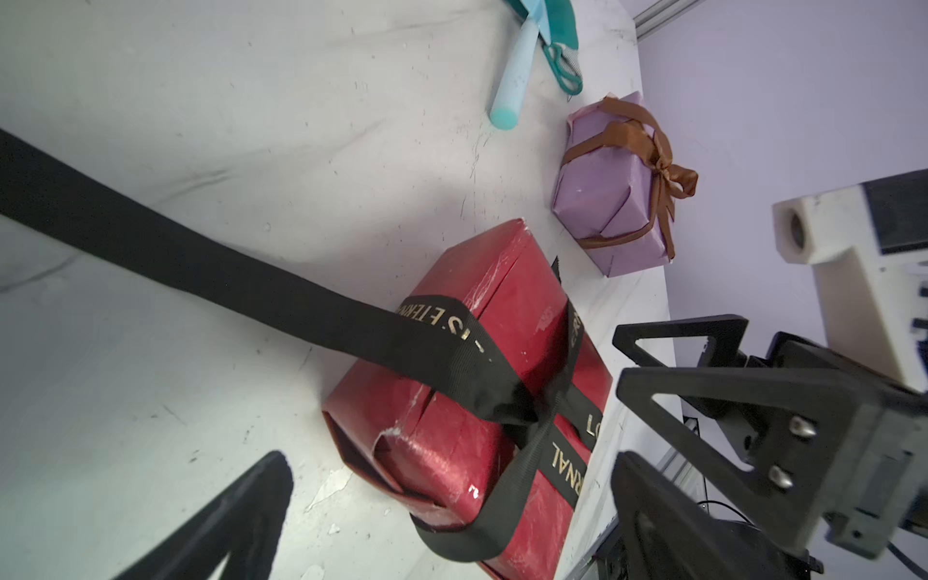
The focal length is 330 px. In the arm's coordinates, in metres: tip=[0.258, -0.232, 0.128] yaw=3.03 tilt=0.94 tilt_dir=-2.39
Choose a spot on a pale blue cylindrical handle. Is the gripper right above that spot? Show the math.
Pale blue cylindrical handle: at (510, 93)
Where the gripper would land: (383, 441)
Offset right in the picture ≈ 0.133 m
Offset up in the picture ≈ 0.240 m
Picture right, in the arm's axes = (cos(yaw), sin(yaw)) = (cos(3.03), sin(3.03)) = (-0.994, 0.111)
Picture up, in the arm's axes = (-sin(yaw), cos(yaw)) = (-0.111, -0.994)
Move = offset right × picture right + offset up × picture up = 0.133 × (-0.994, 0.111) + 0.240 × (-0.111, -0.994) = (-0.159, -0.224) m
New position = tip + move = (0.258, -0.232) + (-0.159, -0.224) = (0.099, -0.456) m
Length of the move = √((-0.159)² + (-0.224)²) = 0.275 m
Lined up (within 0.02 m)? 0.275 ≥ 0.02, so no
